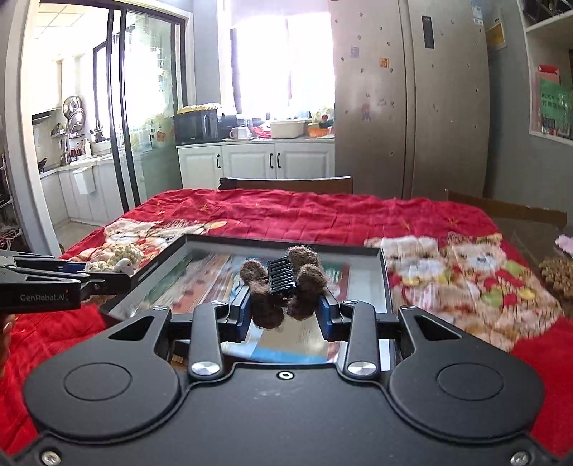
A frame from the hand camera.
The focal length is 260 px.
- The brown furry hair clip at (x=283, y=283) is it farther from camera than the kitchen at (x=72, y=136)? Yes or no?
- no
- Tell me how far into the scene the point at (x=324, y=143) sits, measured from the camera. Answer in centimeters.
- 176.6 cm
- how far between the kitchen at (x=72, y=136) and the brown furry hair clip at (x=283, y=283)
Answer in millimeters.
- 4209 mm
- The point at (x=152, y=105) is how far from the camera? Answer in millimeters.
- 1952 mm
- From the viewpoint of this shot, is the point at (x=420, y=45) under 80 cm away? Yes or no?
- no
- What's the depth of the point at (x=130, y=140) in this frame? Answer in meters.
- 1.717 m
